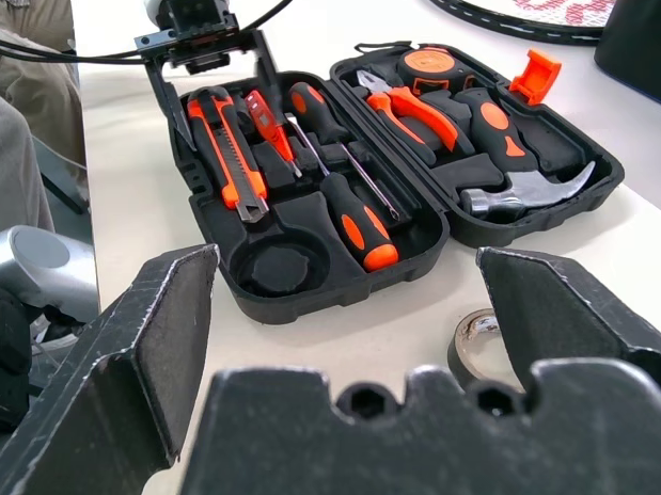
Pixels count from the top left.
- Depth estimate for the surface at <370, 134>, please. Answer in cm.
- 31.8 centimeters
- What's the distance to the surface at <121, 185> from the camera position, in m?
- 0.327 meters
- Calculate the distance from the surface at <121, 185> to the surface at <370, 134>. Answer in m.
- 0.198 meters
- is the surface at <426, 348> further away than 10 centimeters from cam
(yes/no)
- yes
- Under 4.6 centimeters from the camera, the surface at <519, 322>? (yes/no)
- no
